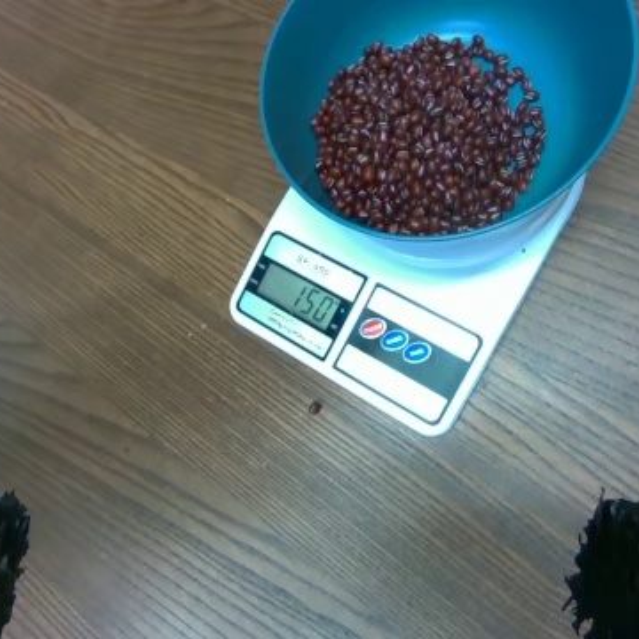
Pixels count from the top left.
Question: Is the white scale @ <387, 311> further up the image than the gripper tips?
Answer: yes

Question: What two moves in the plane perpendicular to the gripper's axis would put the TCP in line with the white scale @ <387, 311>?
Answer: right by 4.3 cm / down by 6.2 cm

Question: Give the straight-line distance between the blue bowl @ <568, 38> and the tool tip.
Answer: about 28.7 cm

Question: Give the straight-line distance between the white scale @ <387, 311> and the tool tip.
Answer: about 24.2 cm

